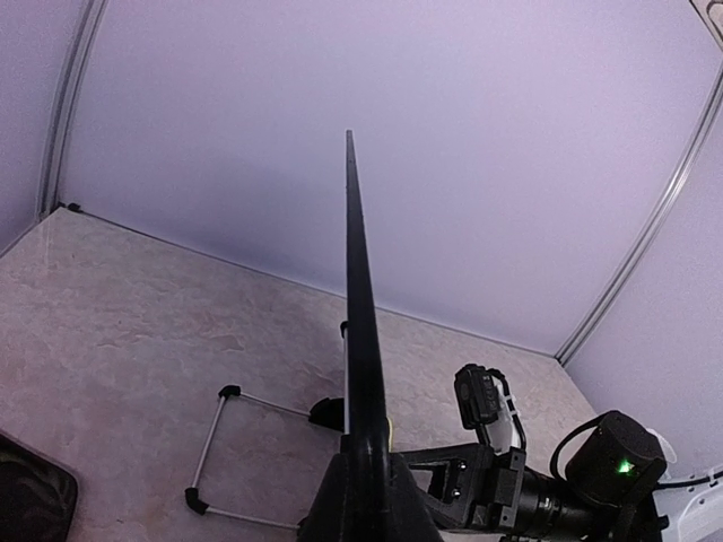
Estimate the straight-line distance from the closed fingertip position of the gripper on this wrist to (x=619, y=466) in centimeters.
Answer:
25.2

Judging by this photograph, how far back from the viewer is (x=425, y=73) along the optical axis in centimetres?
57.0

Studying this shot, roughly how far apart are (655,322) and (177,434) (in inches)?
37.35

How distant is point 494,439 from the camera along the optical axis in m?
0.296

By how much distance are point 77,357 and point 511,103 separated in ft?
2.376

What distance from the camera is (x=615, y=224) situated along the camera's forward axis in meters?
0.789

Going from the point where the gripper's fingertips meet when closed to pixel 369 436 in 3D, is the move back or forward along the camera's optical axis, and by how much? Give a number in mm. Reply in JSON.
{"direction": "back", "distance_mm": 24}

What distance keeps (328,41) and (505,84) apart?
0.304 metres

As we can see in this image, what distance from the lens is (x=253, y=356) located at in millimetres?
471

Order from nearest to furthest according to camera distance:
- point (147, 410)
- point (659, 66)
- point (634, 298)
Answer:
point (147, 410)
point (659, 66)
point (634, 298)

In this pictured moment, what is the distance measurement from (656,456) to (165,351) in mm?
485

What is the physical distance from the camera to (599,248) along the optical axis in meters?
0.813

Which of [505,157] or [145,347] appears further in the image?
[505,157]

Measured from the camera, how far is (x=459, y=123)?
62.0cm

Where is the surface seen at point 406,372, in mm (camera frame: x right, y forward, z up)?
(65, 590, -151)

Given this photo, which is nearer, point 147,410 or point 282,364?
point 147,410

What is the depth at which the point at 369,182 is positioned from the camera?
0.644 meters

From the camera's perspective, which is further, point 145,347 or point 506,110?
point 506,110

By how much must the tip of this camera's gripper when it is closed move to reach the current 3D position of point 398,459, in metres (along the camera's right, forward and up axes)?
(0.007, -0.007, 0.007)

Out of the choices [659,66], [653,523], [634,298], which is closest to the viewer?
[653,523]

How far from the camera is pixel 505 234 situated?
74.2cm

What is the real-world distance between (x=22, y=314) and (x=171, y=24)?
439mm

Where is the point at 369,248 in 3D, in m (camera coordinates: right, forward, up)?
(0.013, 0.704, 0.041)

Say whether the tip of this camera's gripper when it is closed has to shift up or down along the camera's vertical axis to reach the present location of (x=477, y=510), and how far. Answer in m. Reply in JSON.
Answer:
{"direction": "down", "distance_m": 0.117}

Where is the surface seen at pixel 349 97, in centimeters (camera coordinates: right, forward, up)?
(-2.0, 57.0, 26.6)

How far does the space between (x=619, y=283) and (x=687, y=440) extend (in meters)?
0.425

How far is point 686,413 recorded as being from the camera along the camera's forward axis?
1.976 feet
